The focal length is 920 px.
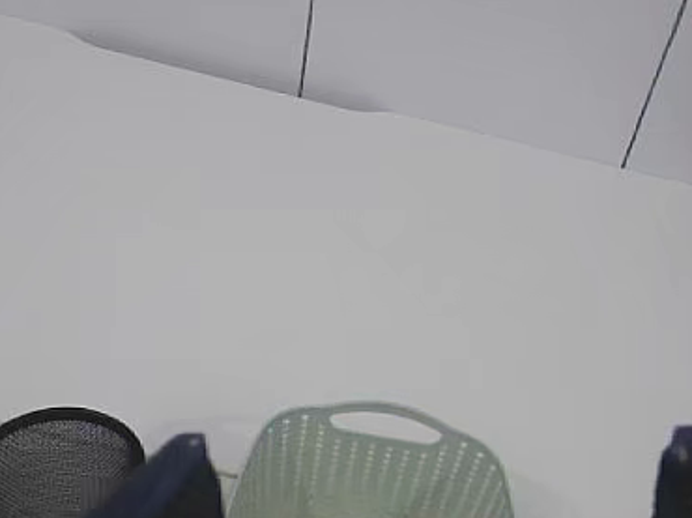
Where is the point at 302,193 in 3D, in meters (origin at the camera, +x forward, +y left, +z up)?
(0.921, 0.043, 0.065)

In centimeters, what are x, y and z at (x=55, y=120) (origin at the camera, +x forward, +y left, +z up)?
(96.4, 28.9, 13.9)

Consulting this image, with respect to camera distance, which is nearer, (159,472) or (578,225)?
(159,472)

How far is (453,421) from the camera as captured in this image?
68.8cm

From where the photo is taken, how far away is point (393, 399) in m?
0.700

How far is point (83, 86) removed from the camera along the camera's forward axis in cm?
103.0

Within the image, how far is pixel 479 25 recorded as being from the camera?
1012 mm

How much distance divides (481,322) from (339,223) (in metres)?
0.181

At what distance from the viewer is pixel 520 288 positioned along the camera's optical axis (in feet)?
2.764

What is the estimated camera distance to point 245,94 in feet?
3.527

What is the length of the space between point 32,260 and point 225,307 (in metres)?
0.160

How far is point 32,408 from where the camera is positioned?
650 mm

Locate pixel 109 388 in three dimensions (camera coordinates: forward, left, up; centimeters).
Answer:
(67.3, 16.6, -9.1)

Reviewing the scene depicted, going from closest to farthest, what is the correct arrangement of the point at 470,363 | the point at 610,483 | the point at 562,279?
the point at 610,483, the point at 470,363, the point at 562,279

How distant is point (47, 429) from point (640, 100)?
2.496 ft

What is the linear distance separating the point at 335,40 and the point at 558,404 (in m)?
0.530

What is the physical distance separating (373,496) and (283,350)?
0.182 metres

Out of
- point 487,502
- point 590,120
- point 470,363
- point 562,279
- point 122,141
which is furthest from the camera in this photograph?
point 590,120

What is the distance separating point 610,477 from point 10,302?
472 mm

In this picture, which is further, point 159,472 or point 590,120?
point 590,120

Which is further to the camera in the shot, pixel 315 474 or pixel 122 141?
pixel 122 141

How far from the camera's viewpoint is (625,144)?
3.467 ft

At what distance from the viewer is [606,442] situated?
692mm
